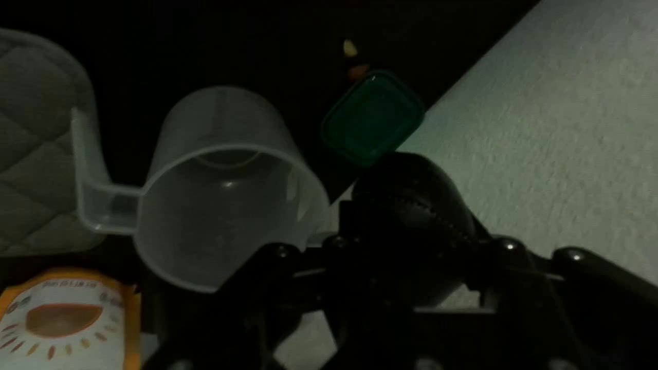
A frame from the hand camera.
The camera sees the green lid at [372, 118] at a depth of 37.0cm.
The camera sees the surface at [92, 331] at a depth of 36.0cm.
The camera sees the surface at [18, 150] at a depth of 28.1cm.
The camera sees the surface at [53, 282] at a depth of 37.5cm.
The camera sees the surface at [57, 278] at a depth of 37.8cm.
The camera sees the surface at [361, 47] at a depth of 32.2cm.
